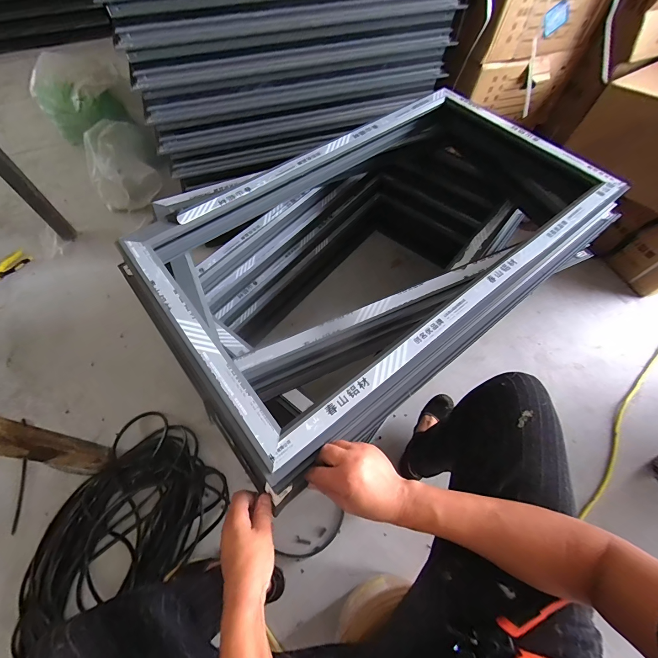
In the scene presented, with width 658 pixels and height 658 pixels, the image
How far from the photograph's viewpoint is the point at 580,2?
3.042 ft

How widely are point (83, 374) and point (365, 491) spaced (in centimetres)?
106.3

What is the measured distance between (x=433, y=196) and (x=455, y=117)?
10.69 inches

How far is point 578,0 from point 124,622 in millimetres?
1699

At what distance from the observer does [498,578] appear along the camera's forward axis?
38.9cm

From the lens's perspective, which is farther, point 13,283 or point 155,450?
point 13,283

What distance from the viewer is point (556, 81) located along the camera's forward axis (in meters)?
1.143

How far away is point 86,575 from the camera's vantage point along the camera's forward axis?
0.780 meters

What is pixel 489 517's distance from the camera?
0.372 m

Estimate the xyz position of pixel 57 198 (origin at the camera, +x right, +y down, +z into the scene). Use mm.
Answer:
(-1173, -565, 1398)

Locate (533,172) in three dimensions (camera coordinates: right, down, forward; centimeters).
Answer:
(48.2, -37.0, 76.3)

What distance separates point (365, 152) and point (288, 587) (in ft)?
3.527

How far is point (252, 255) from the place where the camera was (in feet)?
2.692

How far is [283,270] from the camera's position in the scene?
997 millimetres

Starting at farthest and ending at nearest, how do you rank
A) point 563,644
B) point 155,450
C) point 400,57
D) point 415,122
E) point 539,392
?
point 400,57 → point 155,450 → point 415,122 → point 539,392 → point 563,644

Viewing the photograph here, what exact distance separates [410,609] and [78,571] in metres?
0.832

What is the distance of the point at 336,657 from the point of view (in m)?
0.381

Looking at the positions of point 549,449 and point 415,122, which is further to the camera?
point 415,122

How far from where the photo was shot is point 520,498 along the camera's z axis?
0.407m

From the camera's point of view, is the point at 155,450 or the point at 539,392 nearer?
the point at 539,392

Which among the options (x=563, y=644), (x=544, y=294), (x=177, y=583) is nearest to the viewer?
(x=563, y=644)

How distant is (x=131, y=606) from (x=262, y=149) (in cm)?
123.8

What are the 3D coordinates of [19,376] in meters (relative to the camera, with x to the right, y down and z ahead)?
(-0.986, 0.152, 1.031)
